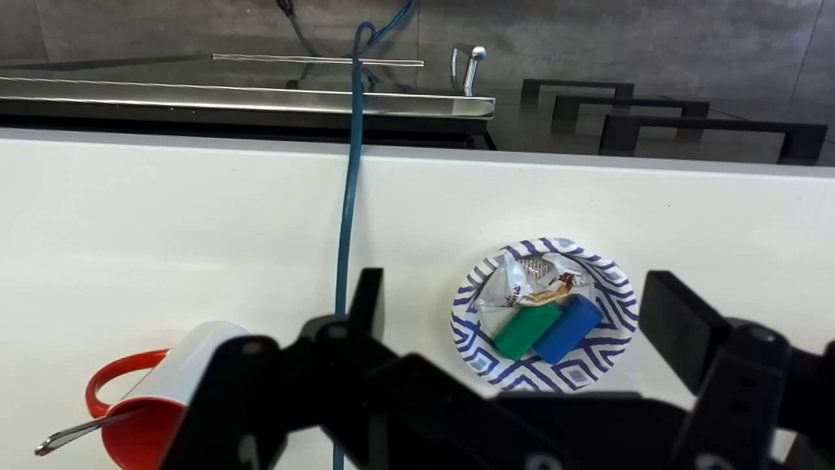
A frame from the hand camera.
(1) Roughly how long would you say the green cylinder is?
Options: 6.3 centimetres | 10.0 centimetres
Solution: 6.3 centimetres
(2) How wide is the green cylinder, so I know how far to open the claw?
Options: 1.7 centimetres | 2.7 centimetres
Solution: 2.7 centimetres
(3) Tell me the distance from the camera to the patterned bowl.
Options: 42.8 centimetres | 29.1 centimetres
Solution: 42.8 centimetres
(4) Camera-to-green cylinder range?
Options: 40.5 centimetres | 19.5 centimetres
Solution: 40.5 centimetres
